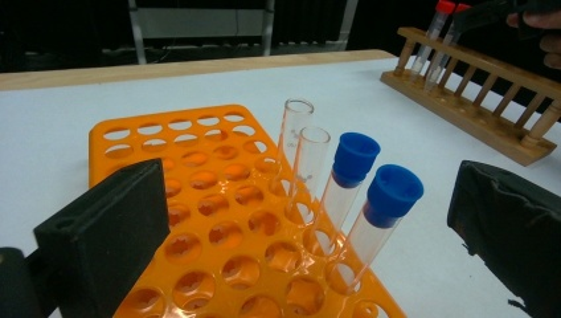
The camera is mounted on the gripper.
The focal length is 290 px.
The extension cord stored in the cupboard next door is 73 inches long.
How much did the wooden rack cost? The photo can't tell us that.
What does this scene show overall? A plastic rack full of round holes sits on a white tabletop, holding a few clear tubes, some capped and some open. A wooden rack with more tubes stands further back on the right. Dark gripper fingers frame the view from both sides.
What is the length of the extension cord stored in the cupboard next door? 73 inches
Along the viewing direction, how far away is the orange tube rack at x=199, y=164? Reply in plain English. The orange tube rack at x=199, y=164 sits about 0.195 m away.
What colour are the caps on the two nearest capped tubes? Blue
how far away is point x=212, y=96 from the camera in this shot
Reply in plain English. Its depth is about 0.367 m.
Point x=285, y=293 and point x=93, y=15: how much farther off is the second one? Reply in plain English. Roughly 1.190 m farther from the camera.
